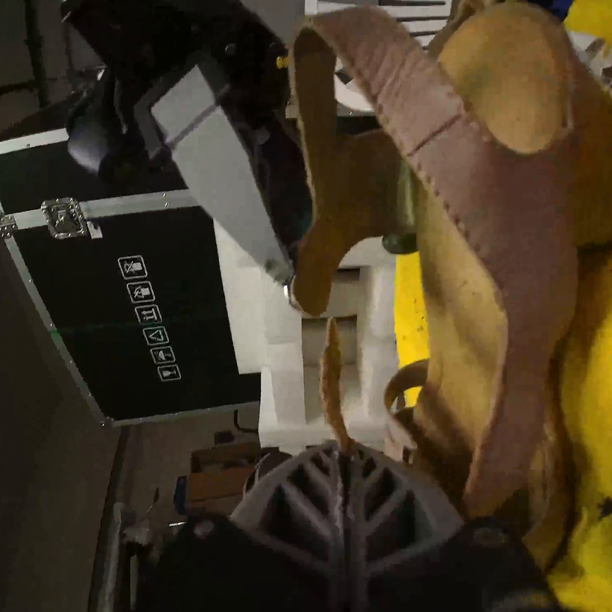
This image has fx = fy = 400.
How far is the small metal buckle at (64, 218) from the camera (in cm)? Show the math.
Actual size ≈ 10.7 cm
Edges: (61, 198), (68, 238)
Size in pixels = √((68 − 61)² + (238 − 198)²) = 41 px
Distance from the camera = focal length × actual size / size in pixels = 400 × 10.7 / 41 = 104.4 cm
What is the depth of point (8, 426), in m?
2.719
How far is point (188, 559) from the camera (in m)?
0.064
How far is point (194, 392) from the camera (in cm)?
149.0
